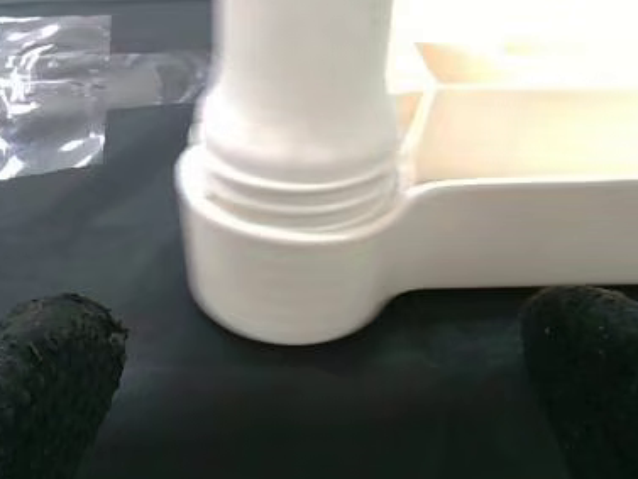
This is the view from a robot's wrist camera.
Depth reading at the spot at pixel (78, 253)? Approx. 204 millimeters
The spot at pixel (417, 388): more than 80 millimeters from the lens or not? (yes/no) Yes
For the log: distance between the spot at pixel (417, 388) and the spot at pixel (78, 253)? Approx. 105 millimeters
Along the viewing direction, how far away is the spot at pixel (275, 232)? Approx. 172 millimeters
In the actual world, the spot at pixel (39, 403) is how far from the spot at pixel (229, 60)? Approx. 109 millimeters
Camera distance of the spot at pixel (537, 368)? Approx. 101 millimeters
The spot at pixel (229, 60) or the spot at pixel (39, 403): which one is nearer the camera? The spot at pixel (39, 403)
Would you say the spot at pixel (447, 210) lies more than 90 millimeters from where the camera is? (yes/no) Yes
